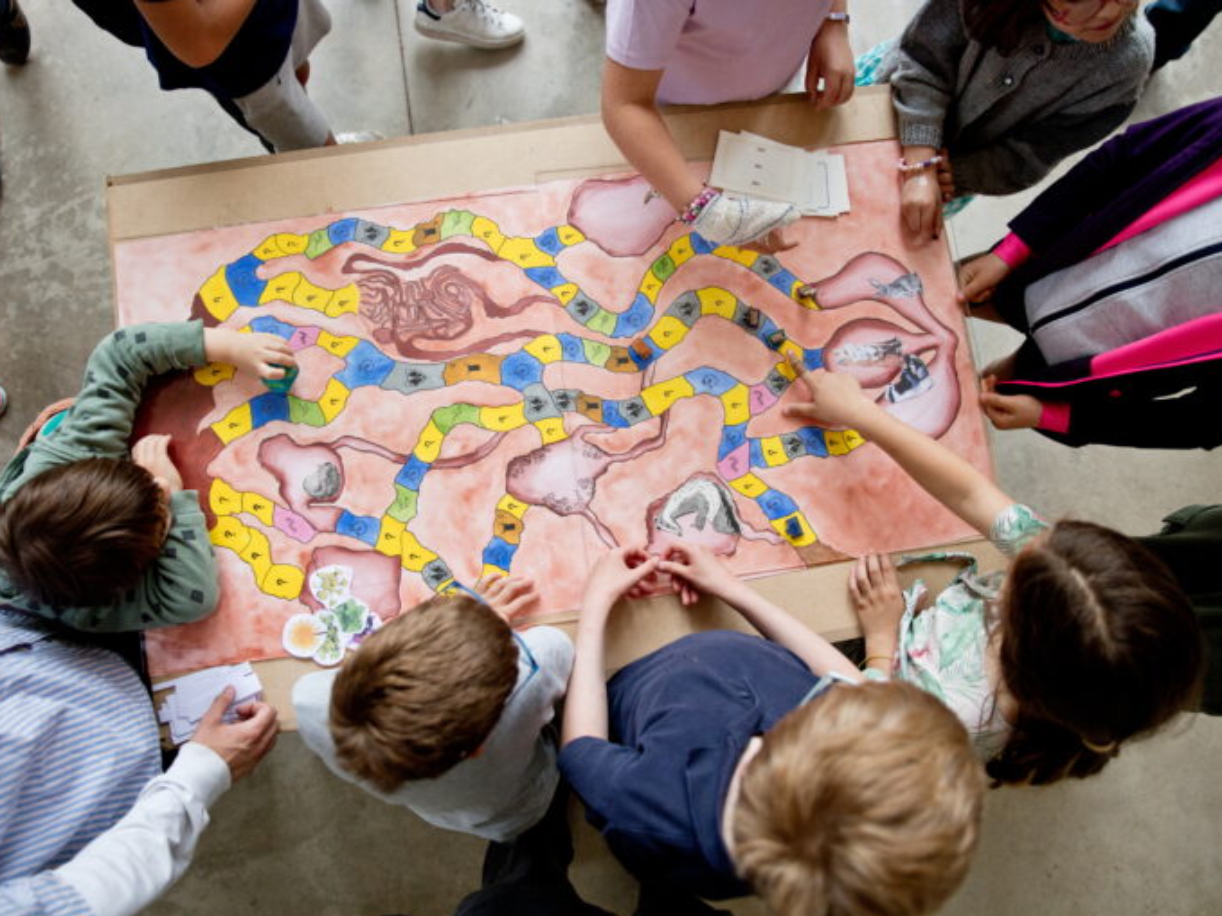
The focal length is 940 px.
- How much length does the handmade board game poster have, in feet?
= 3.6
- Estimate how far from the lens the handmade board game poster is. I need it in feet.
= 4.1
